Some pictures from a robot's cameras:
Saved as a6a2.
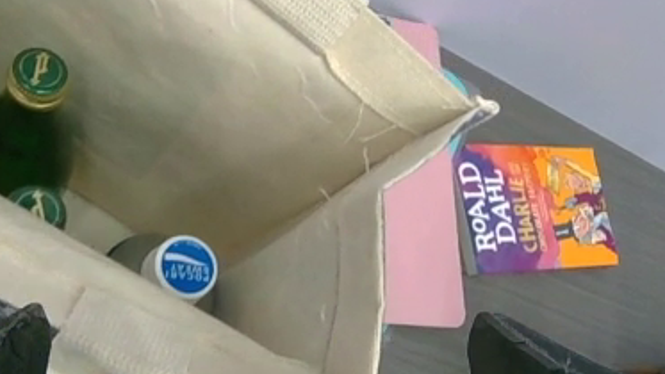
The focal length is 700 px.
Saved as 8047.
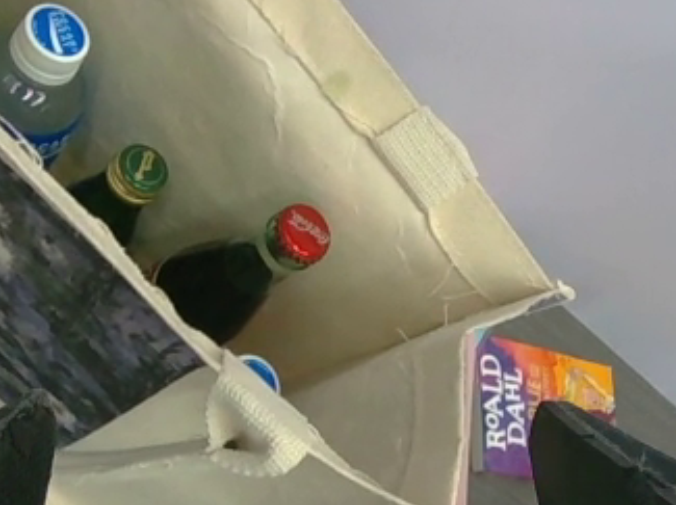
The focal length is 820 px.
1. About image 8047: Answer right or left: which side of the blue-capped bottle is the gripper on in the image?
right
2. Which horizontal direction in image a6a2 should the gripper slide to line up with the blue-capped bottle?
left
